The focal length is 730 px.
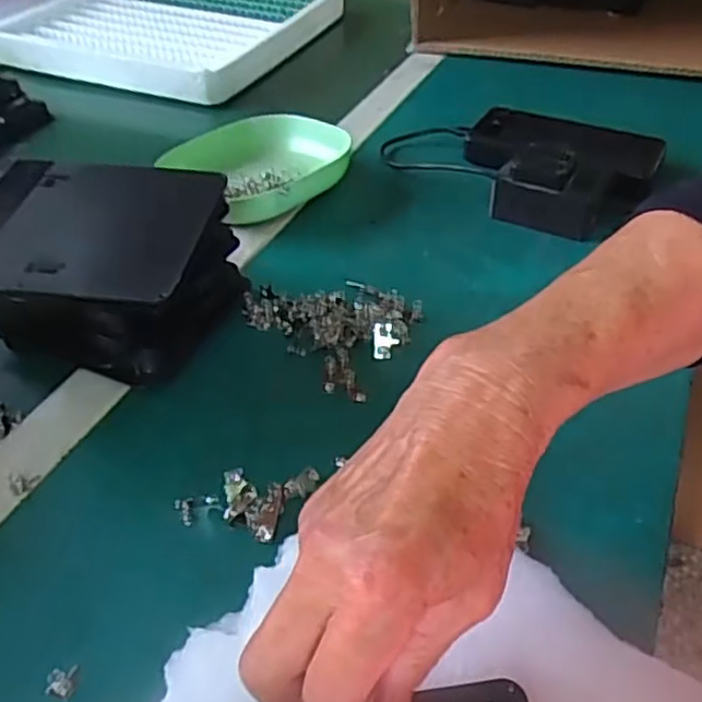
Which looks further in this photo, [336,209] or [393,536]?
[336,209]

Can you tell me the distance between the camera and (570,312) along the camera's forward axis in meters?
0.271

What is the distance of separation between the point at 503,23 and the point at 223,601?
2.710 feet

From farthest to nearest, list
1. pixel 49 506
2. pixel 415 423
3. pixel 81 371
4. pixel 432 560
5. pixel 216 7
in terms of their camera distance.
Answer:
1. pixel 216 7
2. pixel 81 371
3. pixel 49 506
4. pixel 415 423
5. pixel 432 560

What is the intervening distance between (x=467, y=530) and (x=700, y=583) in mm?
1059

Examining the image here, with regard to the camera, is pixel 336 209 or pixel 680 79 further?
pixel 680 79

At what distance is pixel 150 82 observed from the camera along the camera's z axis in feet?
2.394

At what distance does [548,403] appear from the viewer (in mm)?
250

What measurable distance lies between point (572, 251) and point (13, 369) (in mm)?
378

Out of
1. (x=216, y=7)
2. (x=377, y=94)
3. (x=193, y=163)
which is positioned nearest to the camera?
(x=193, y=163)

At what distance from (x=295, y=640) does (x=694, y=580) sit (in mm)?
1077

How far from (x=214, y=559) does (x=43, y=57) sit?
62.4 cm

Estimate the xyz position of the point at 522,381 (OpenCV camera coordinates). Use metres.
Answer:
(0.059, 0.011, 0.248)

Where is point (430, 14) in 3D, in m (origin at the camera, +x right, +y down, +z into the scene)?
(0.095, -0.397, 0.877)

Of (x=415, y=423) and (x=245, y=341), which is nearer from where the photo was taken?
(x=415, y=423)

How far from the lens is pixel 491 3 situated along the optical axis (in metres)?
0.913

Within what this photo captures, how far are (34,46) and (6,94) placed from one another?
0.249ft

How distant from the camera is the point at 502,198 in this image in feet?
1.780

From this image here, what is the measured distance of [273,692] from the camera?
0.229m

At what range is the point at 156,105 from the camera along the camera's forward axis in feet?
2.432

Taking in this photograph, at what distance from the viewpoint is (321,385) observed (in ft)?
1.393

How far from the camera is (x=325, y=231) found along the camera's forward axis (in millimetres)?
550

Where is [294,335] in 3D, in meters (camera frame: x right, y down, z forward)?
(-0.035, -0.009, 0.458)
